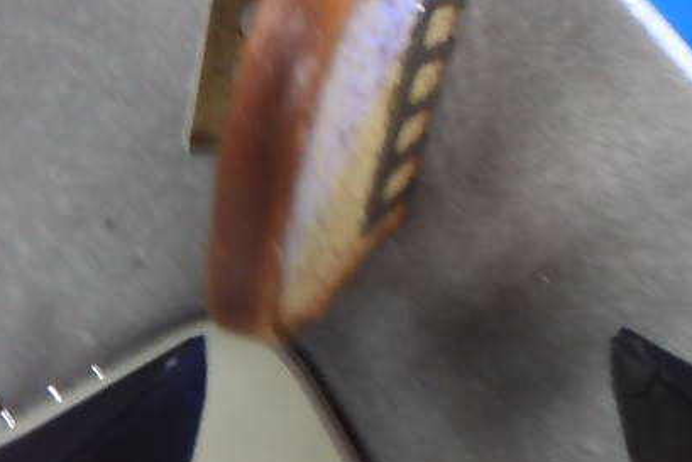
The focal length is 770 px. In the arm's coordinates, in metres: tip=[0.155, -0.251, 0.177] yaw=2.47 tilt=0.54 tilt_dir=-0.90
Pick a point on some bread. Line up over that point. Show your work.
Bread: pixel (347, 48)
Where the gripper would land: (661, 185)
Error right in the image ≈ -0.043 m
Error up in the image ≈ 0.051 m
Image right, in the arm's axes = (cos(yaw), sin(yaw)) = (cos(2.47), sin(2.47)) = (-0.783, 0.622)
Image up, in the arm's axes = (-sin(yaw), cos(yaw)) = (-0.622, -0.783)
Move = error right × image right + error up × image up = -0.043 × (-0.783, 0.622) + 0.051 × (-0.622, -0.783) = (0.002, -0.067) m
Target = tip + move = (0.155, -0.251) + (0.002, -0.067) = (0.157, -0.318) m
Distance to move = √(0.002² + (-0.067)²) = 0.067 m
Lined up already (within 0.02 m)? 0.067 ≥ 0.02, so no
